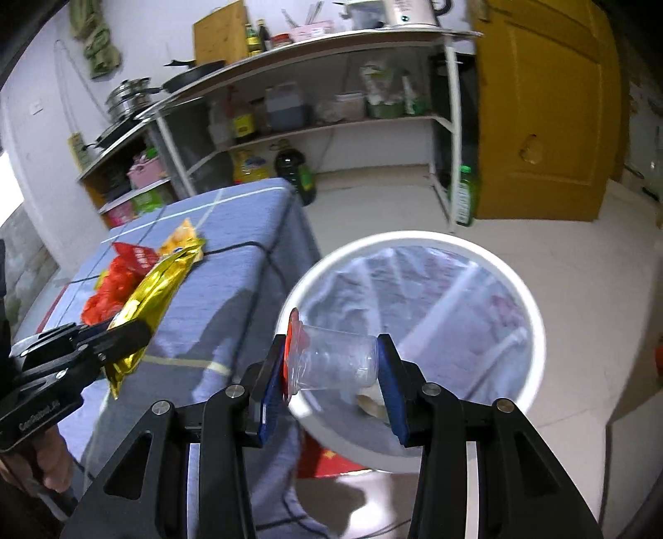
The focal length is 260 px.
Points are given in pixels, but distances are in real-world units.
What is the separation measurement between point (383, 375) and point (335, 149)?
1224 mm

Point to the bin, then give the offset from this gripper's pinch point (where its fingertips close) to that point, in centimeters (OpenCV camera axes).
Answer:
(535, 315), offset (18.0, -0.4, 4.1)

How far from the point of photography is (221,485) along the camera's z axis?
0.039m

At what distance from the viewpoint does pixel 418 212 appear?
100.7 centimetres

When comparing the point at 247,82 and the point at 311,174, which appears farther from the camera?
the point at 311,174

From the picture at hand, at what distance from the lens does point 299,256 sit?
39.3cm

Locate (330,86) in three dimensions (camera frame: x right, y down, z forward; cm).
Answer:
(-0.1, -85.2, 89.9)

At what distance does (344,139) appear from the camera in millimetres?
1081

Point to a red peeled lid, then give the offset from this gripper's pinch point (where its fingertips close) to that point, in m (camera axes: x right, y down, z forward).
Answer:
[290,353], offset (-0.017, -0.007, -0.030)

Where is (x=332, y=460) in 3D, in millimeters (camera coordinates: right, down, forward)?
(4, 297, 340)

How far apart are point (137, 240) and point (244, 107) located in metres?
0.820

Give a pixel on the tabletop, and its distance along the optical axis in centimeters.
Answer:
[249, 265], 26.8 centimeters

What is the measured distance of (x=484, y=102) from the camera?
57.0 cm

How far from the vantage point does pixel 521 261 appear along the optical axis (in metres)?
0.707

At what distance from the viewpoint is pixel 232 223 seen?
345 mm

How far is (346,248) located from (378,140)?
1021 mm

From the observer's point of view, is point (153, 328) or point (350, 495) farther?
point (350, 495)

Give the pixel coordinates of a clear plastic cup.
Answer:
(338, 363)

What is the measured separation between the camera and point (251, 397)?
7.2 centimetres

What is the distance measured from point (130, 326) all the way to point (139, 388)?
11.9 cm

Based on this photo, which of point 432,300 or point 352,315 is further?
point 352,315
